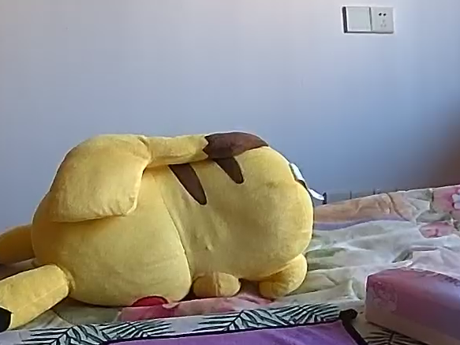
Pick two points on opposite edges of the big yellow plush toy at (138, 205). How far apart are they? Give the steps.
Real size ≈ 21.6 cm
Edge pixels: (130, 135), (149, 296)
Size in the image = √((149 - 130)² + (296 - 135)²) = 162 px
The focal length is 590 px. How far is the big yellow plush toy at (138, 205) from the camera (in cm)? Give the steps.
Distance = focal length · real size / size in the image = 590 · 21.6 / 162 = 78.7 cm
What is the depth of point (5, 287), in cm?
69.8
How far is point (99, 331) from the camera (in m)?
0.667
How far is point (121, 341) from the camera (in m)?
0.636
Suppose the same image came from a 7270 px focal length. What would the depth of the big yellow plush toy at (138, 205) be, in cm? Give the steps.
Distance = focal length · real size / size in the image = 7270 · 21.6 / 162 = 969.3 cm
